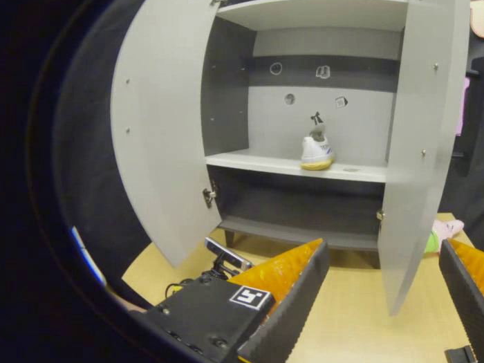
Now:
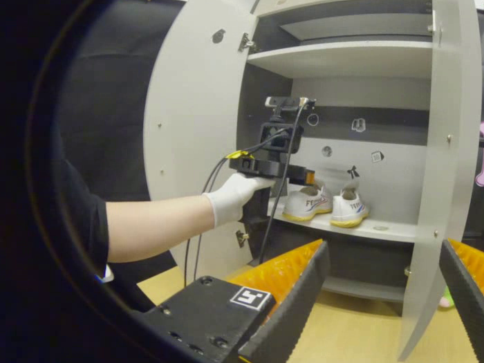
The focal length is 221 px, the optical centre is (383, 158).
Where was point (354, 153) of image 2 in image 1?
[317, 100]
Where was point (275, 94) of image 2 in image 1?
[239, 45]
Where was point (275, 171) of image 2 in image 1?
moved
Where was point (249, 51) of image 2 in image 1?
[220, 5]
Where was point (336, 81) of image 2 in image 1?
[301, 32]
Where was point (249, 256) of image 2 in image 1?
[217, 218]
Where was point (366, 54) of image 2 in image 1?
[340, 4]
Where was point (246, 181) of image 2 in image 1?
moved
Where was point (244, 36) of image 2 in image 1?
out of view
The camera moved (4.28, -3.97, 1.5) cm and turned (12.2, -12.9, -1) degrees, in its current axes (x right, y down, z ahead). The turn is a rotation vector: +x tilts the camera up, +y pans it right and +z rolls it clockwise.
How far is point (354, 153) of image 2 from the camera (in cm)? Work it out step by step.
Same point in image 1: (317, 100)
Lens distortion: too large to triangulate
Depth ≈ 71.5 cm
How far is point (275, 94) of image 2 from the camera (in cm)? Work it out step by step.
Same point in image 1: (239, 45)
Lens distortion: too large to triangulate
Depth ≈ 62.0 cm
